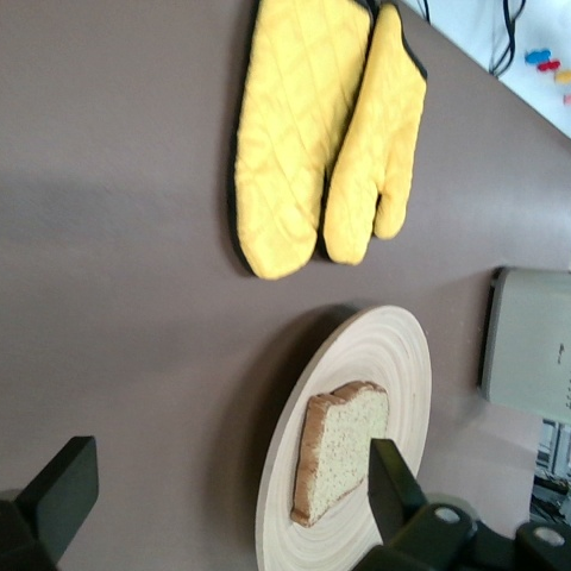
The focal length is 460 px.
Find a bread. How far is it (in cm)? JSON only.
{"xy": [346, 416], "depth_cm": 41.9}
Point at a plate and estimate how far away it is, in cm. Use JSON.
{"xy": [378, 345], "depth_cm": 46.6}
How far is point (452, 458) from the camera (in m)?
0.779
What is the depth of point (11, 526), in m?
0.100
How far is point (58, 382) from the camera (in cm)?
25.6
